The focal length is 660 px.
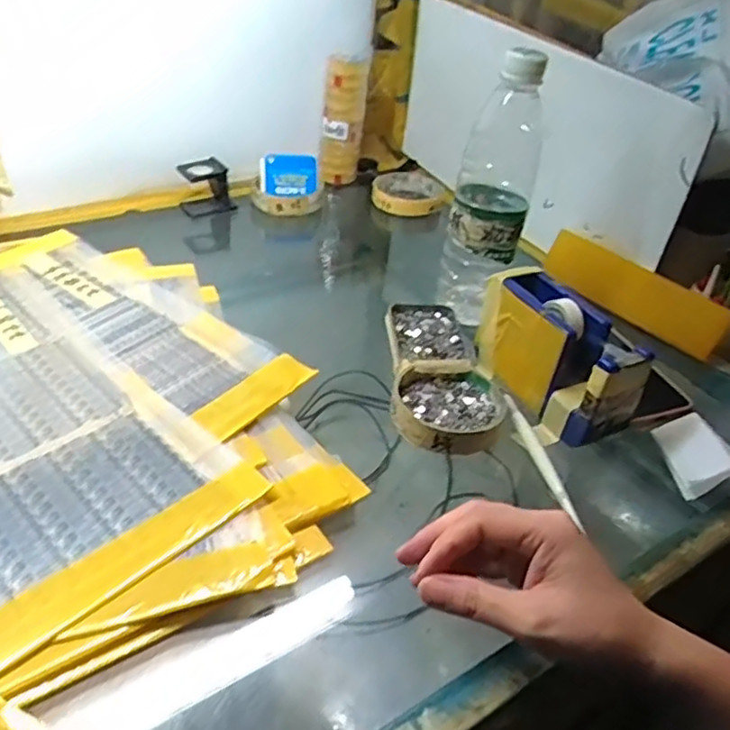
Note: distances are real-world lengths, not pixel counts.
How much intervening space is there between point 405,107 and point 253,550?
0.702 meters

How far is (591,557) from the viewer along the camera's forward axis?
1.111 ft

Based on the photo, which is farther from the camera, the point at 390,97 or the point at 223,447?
the point at 390,97

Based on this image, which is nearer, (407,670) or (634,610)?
(634,610)

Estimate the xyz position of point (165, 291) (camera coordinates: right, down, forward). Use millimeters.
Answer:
(-176, -65, 580)

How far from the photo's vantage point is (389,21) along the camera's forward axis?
86.2 cm

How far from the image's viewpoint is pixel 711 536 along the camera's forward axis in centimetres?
43.6

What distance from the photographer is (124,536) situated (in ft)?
1.228

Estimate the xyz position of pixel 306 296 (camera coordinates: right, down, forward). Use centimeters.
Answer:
(-8.5, -9.9, 96.1)

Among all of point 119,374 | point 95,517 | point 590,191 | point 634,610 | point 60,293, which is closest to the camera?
point 634,610

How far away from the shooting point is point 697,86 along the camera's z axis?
57.1 cm

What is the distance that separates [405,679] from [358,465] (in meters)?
0.228

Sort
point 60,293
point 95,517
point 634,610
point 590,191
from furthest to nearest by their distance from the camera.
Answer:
point 590,191 > point 60,293 > point 95,517 > point 634,610

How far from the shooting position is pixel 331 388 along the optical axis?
0.753m

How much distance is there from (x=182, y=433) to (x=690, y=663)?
32.5 cm

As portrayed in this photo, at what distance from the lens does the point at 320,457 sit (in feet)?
1.464

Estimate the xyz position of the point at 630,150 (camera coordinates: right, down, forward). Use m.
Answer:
(0.251, -0.202, 0.622)

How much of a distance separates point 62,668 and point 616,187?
0.638 meters

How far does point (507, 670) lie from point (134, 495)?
236 millimetres

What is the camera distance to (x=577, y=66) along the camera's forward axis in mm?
618

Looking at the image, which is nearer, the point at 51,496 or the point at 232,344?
the point at 51,496

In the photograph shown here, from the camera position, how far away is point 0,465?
40.8cm

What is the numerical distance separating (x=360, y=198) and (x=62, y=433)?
65.3cm
